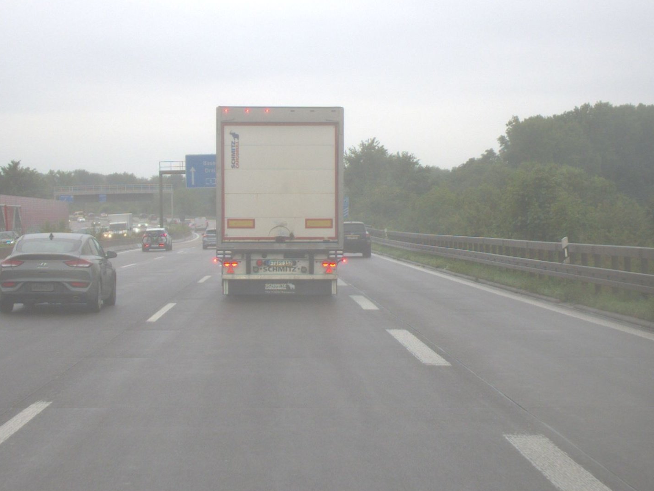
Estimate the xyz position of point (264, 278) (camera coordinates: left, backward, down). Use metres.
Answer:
(1.23, -31.05, 0.66)

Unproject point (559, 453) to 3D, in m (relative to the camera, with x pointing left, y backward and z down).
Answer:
(-1.61, -10.96, 1.43)

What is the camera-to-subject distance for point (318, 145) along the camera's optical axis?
102ft

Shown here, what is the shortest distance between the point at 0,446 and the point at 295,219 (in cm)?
2020

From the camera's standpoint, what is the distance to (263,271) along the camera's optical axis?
31032mm

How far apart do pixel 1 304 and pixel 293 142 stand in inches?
297

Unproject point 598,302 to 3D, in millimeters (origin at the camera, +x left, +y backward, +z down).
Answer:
(-5070, -29593, 1063)

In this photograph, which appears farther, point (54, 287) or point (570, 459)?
point (54, 287)

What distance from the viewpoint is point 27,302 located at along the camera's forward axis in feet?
84.4

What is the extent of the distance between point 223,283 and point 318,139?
3385 millimetres

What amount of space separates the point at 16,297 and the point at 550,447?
15947 mm

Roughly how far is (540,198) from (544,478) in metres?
57.5

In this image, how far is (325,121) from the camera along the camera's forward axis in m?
31.0

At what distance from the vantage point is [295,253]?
31.1 metres

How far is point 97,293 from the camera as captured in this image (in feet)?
85.2

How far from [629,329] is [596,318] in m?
2.80

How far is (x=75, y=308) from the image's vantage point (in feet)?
86.0

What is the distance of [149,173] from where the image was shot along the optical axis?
3084 centimetres

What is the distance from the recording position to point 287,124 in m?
31.1
